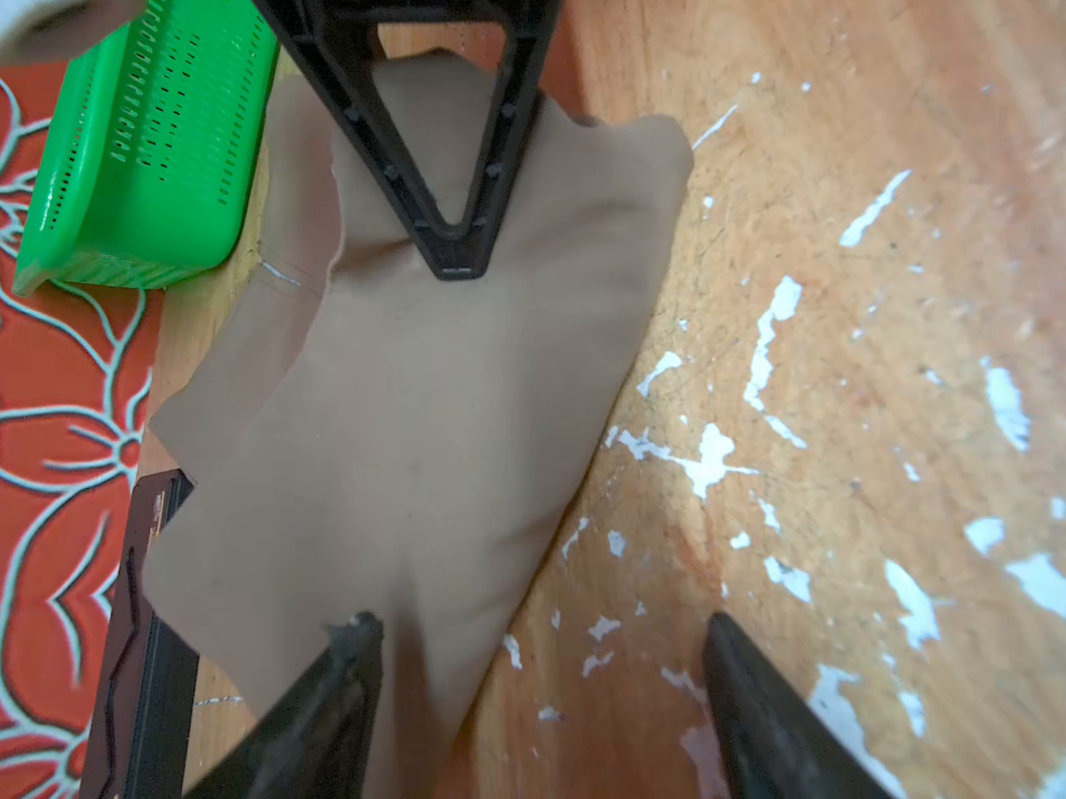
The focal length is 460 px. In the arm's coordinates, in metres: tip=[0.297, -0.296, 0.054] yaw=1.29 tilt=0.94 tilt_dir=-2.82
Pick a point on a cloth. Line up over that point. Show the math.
Cloth: pixel (411, 440)
Spot straight below the gripper: (632, 604)
Offset right in the picture ≈ -0.046 m
Offset up in the picture ≈ 0.042 m
Picture right, in the arm's axes = (cos(yaw), sin(yaw)) = (cos(1.29), sin(1.29)) = (0.277, 0.961)
Picture up, in the arm's axes = (-sin(yaw), cos(yaw)) = (-0.961, 0.277)
Move = offset right × picture right + offset up × picture up = -0.046 × (0.277, 0.961) + 0.042 × (-0.961, 0.277) = (-0.053, -0.033) m
New position = tip + move = (0.297, -0.296) + (-0.053, -0.033) = (0.244, -0.329) m
Length of the move = √((-0.053)² + (-0.033)²) = 0.062 m
Lined up before moving (within 0.02 m)? 0.062 ≥ 0.02, so no
